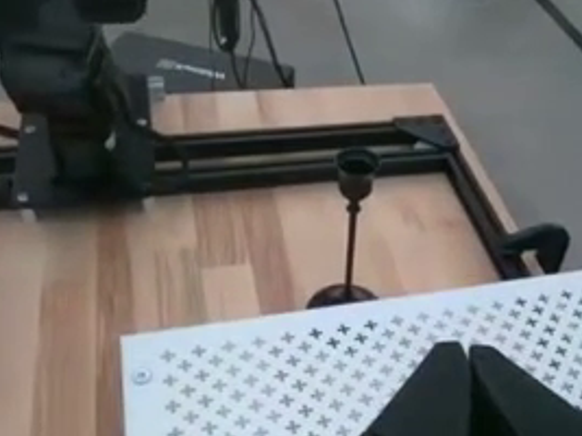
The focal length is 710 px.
Question: Is the point at (349, 123) less than 10 in out from the lens? Write 1 for yes and 0 for no.
Answer: 0

Question: The point at (168, 288) from the point at (485, 138), distance?
Answer: Straight-line distance, the point at (168, 288) to the point at (485, 138): 73.0 in.

Question: please estimate depth for the point at (482, 147)
Answer: Relative to the camera, the point at (482, 147) sits at a depth of 89.3 in.

Question: How far off is the point at (168, 288) from whoever took this picture?
Answer: Relative to the camera, the point at (168, 288) sits at a depth of 25.0 in.

Question: The point at (495, 210) — depth?
Answer: The depth of the point at (495, 210) is 27.5 in.

Question: The point at (482, 147) is how far from the point at (495, 210)?
Answer: The straight-line distance between the point at (495, 210) and the point at (482, 147) is 64.6 in.

Question: So how far away from us is the point at (485, 138) in this picture?
Answer: The camera sees the point at (485, 138) at a depth of 90.6 in.

Question: How far back from the lens is the point at (227, 358)?
Answer: In this image, the depth of the point at (227, 358) is roughly 15.3 in.

